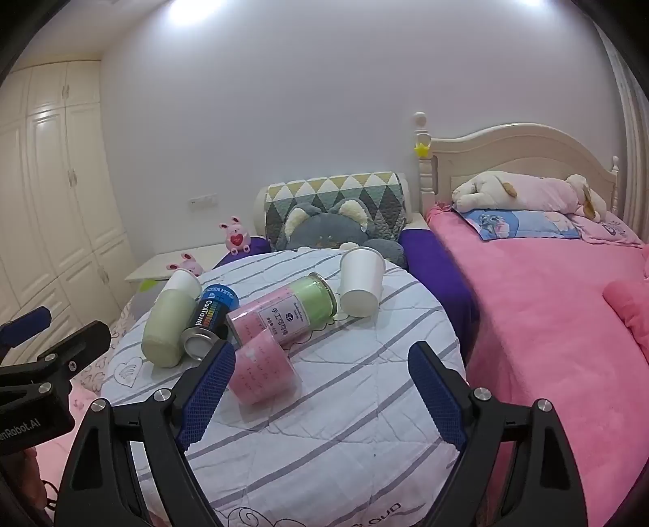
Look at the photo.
1. What's the range from the camera to the surface at (x=157, y=151) in cm?
122.7 cm or so.
2. In this picture, how far from the camera is the surface at (x=337, y=165) in cm?
115.8 cm.
3. what is distance of the surface at (x=390, y=139) to the camera
Measure in cm.
Looks like 104.2 cm.
4. Seen from the camera, which is farther off, the surface at (x=511, y=282) or the surface at (x=344, y=380)?
The surface at (x=511, y=282) is the more distant one.
5. Find the depth of the surface at (x=519, y=291). Measure in cm.
About 50.9 cm.
